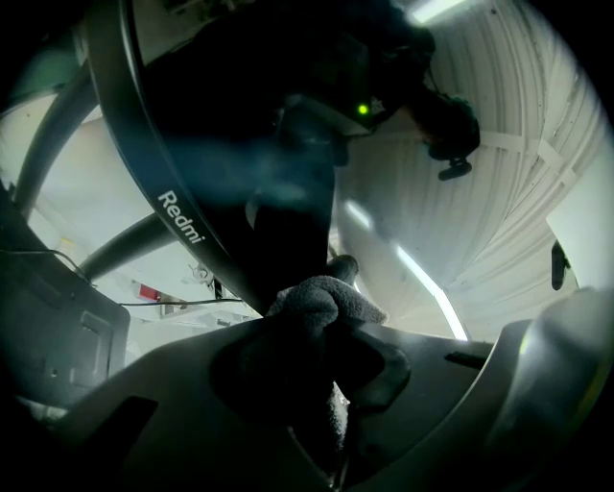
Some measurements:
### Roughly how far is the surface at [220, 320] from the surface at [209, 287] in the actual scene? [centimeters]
50.4 cm

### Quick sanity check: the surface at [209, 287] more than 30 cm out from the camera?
yes

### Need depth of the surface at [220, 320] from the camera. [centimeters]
94.2 cm

